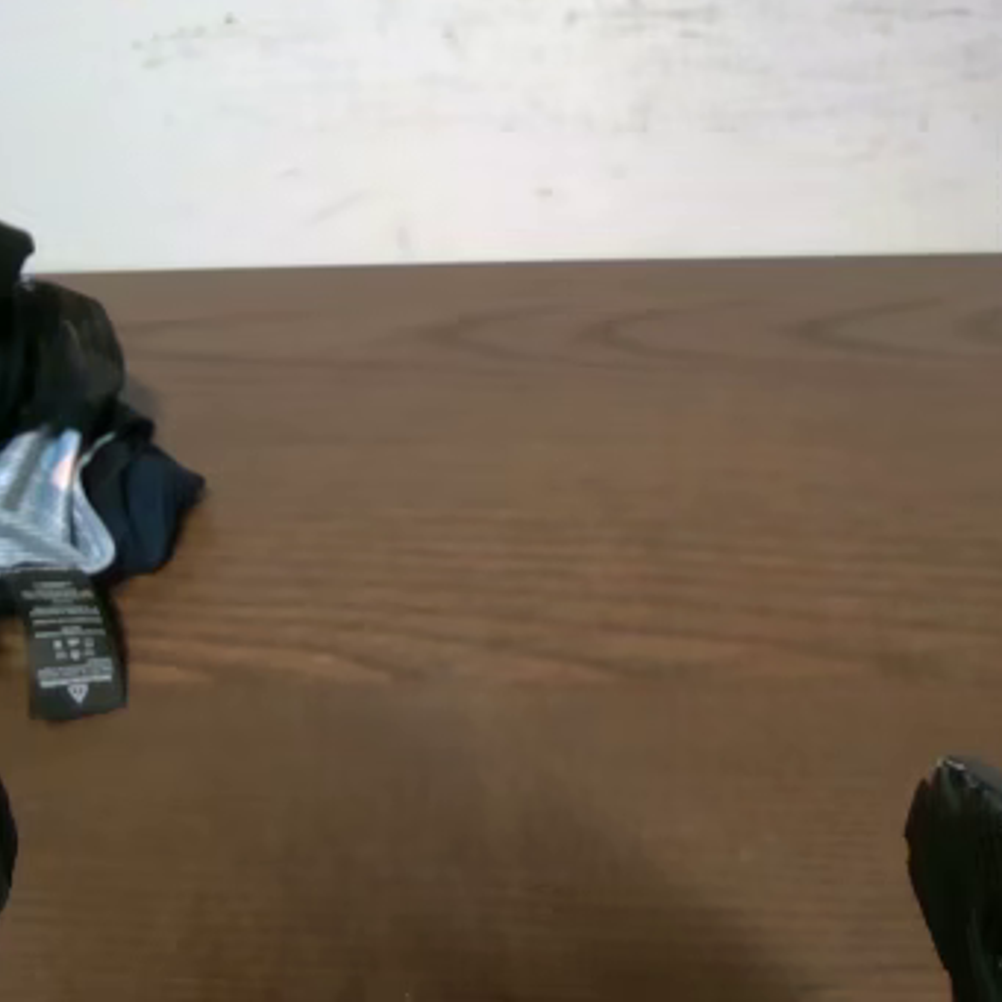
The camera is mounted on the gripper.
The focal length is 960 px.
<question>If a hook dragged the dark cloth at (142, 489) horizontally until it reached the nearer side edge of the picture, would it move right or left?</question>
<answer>left</answer>
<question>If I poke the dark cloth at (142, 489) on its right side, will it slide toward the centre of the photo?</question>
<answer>no</answer>
